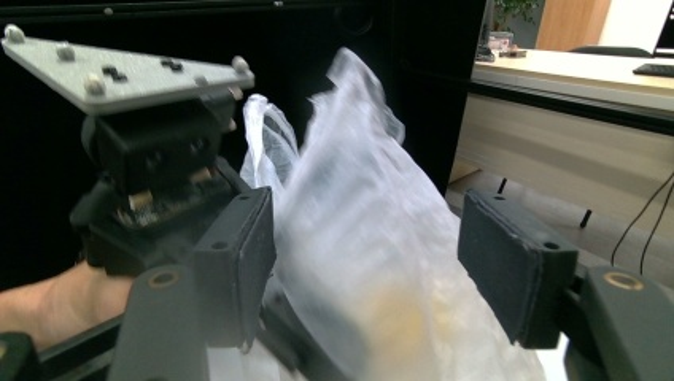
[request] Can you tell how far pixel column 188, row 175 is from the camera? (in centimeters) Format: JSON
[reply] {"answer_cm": 15.5}
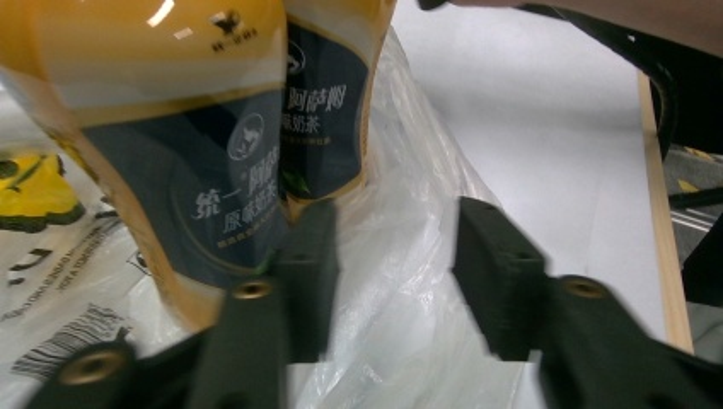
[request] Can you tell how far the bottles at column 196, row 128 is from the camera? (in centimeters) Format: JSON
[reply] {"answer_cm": 8.0}
